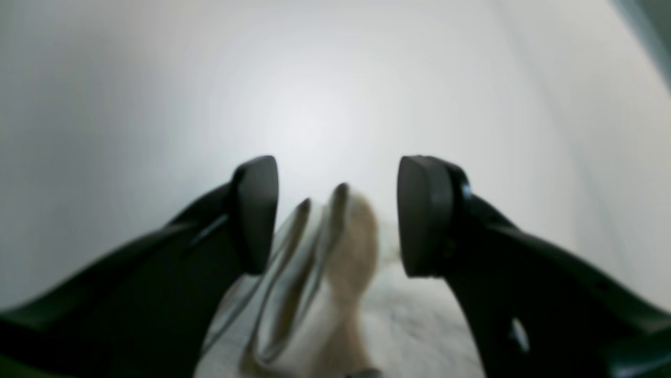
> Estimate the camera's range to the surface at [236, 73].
Roughly 15.9 cm.
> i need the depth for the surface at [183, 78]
I'd estimate 14.8 cm.
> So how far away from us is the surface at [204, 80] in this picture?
Its depth is about 15.2 cm.
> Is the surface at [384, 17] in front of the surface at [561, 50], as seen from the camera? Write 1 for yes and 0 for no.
1
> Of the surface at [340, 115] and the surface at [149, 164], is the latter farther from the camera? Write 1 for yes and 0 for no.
0
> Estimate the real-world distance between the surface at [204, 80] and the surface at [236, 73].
roughly 1.7 cm
